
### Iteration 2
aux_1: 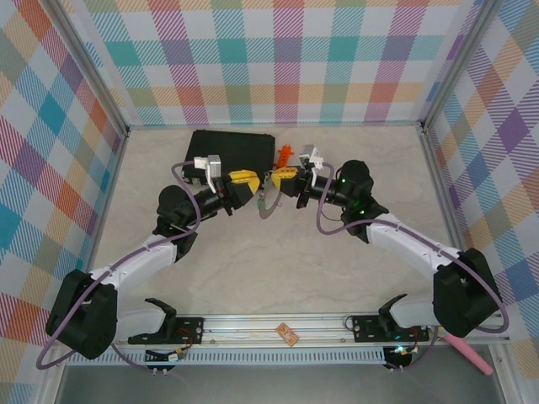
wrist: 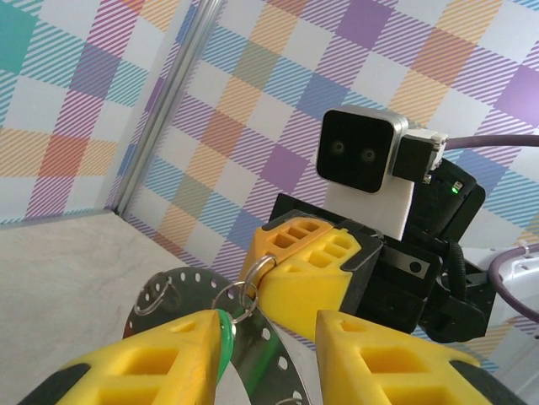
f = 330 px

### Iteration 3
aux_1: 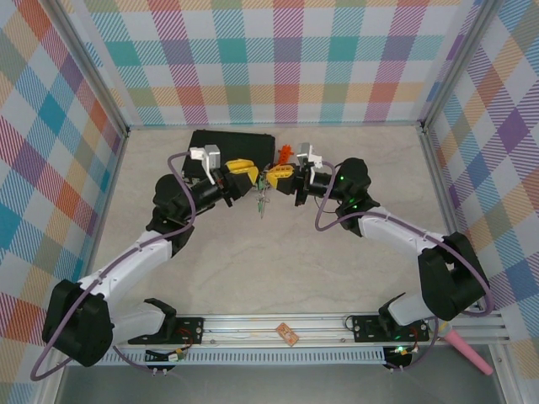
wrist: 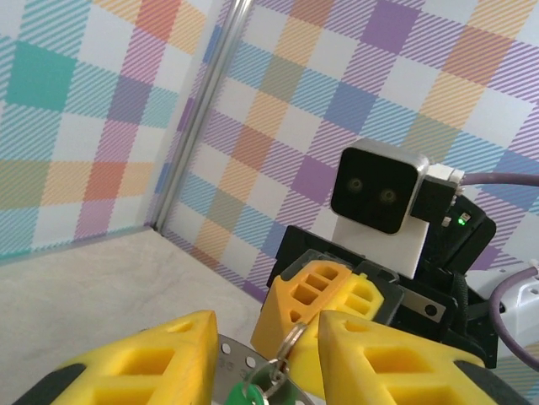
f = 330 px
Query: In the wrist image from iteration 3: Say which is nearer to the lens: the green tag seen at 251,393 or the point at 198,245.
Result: The green tag seen at 251,393.
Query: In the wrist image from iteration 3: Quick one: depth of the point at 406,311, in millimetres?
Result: 181 mm.
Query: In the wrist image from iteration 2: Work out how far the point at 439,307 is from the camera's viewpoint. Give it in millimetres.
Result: 253 mm.
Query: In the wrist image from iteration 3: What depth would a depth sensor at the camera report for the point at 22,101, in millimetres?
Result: 484 mm.
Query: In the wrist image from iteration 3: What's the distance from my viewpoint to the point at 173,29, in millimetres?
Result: 666 mm.
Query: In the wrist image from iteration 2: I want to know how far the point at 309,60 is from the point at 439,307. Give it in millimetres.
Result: 625 mm.
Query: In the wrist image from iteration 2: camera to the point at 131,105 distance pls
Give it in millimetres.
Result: 747 mm.
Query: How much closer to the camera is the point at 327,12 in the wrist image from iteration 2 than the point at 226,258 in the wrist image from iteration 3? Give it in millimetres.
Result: 161 mm.
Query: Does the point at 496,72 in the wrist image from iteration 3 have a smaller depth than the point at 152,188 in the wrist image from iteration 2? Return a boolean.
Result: True
